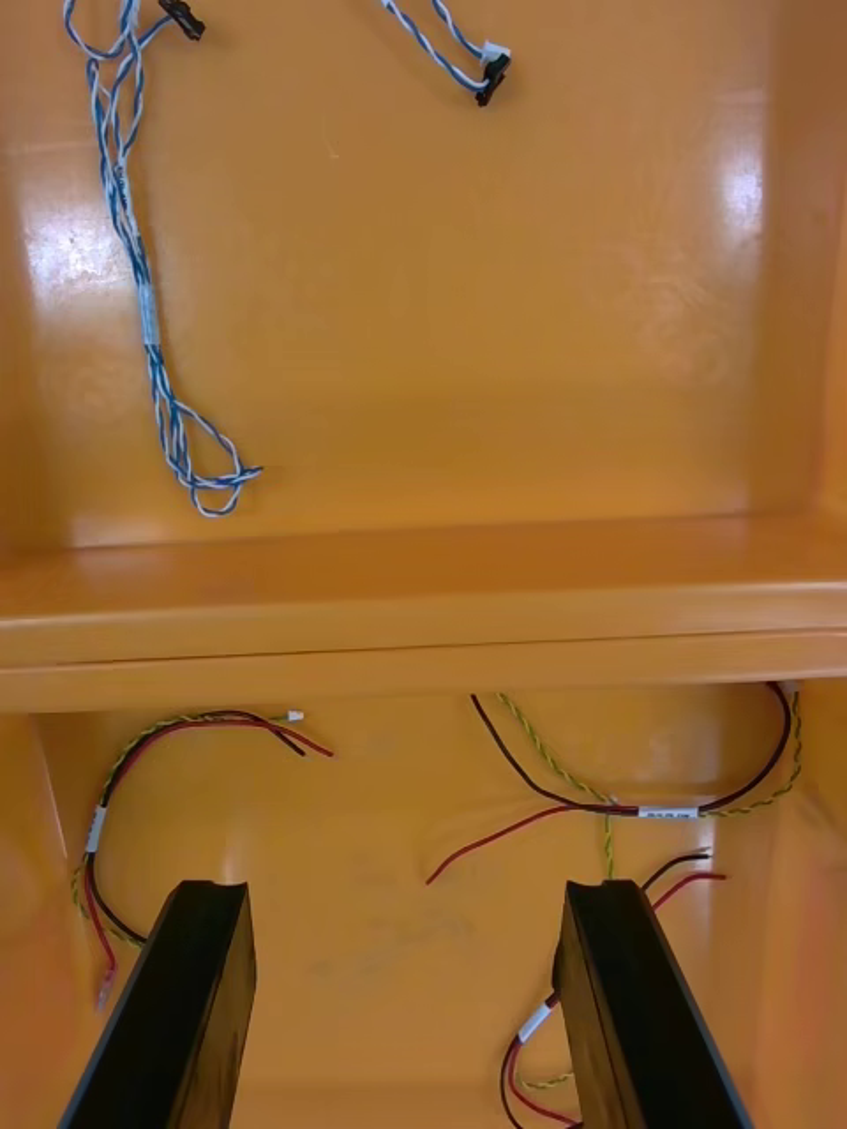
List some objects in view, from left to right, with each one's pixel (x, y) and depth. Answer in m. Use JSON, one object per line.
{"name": "red black wire harness", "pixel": [87, 891], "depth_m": 0.300}
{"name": "blue white twisted cable", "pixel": [108, 69], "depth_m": 0.213}
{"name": "blue white twisted cable", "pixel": [484, 53], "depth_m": 0.208}
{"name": "red black wire harness", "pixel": [509, 1084], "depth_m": 0.322}

